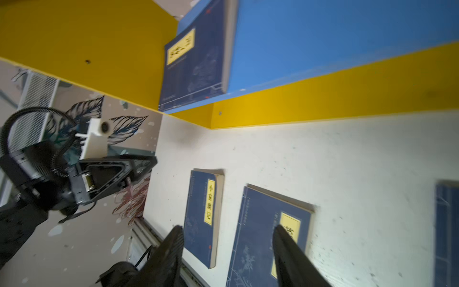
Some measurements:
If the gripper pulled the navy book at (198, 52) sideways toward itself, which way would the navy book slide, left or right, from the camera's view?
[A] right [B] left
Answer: [A]
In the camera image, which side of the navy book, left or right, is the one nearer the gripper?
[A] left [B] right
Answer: [B]
